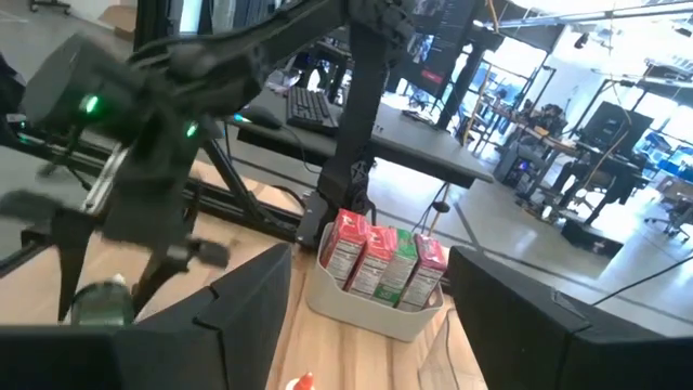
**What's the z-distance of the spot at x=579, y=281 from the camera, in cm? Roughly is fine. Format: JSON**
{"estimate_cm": 303}

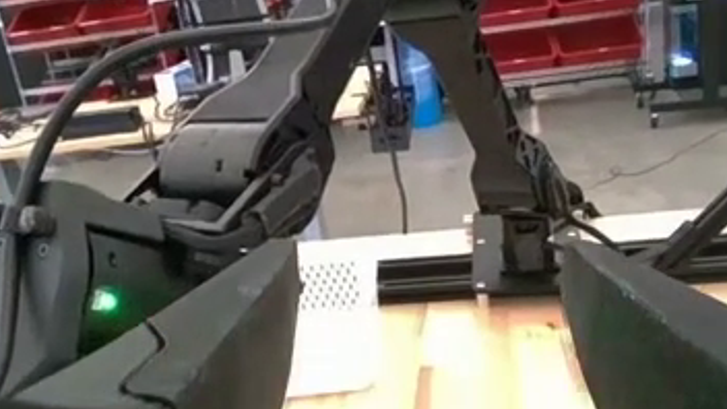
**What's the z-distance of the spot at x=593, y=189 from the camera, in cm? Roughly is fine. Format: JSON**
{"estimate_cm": 307}

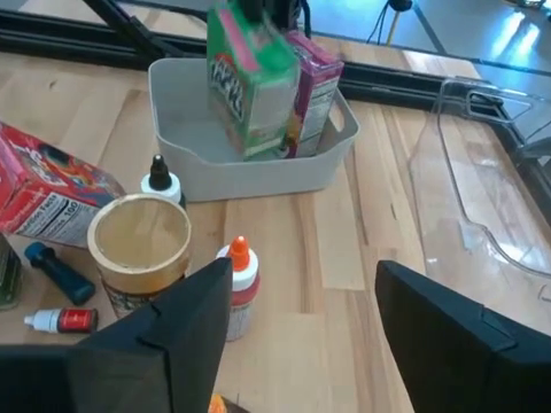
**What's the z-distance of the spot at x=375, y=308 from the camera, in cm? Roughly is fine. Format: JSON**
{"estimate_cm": 34}

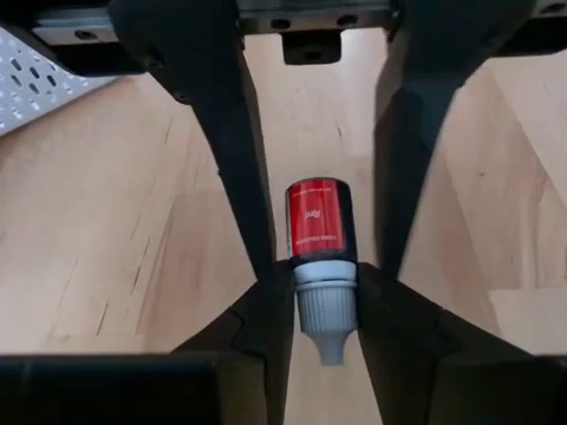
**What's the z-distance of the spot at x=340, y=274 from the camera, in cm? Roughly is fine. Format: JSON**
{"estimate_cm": 10}

